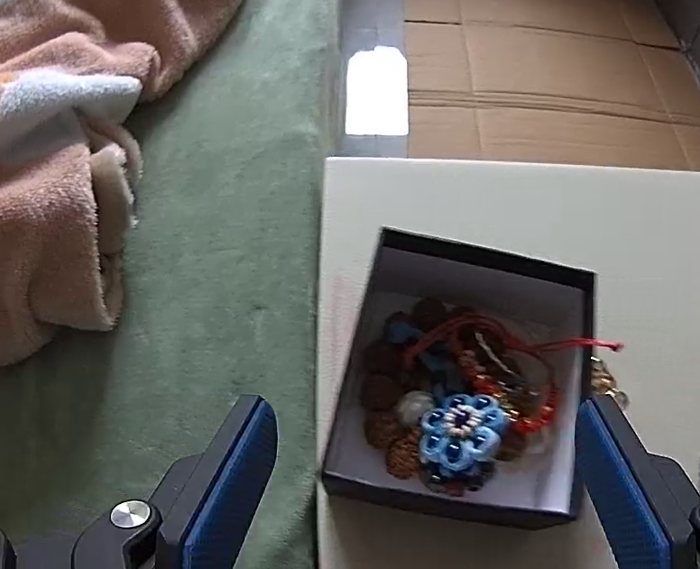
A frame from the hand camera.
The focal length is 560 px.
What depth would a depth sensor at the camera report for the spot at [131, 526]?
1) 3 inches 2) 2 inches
1)
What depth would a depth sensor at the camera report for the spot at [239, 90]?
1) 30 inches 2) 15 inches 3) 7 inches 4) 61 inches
2)
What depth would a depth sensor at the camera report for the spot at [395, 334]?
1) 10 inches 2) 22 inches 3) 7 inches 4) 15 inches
1)
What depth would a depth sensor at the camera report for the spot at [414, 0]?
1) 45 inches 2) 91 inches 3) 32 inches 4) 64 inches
1)
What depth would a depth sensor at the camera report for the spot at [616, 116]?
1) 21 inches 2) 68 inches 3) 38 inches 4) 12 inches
3)
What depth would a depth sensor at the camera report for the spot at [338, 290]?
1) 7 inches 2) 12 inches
2)
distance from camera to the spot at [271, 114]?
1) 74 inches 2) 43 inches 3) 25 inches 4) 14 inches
4)
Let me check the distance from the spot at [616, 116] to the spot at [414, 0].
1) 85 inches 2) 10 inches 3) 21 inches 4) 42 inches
3)
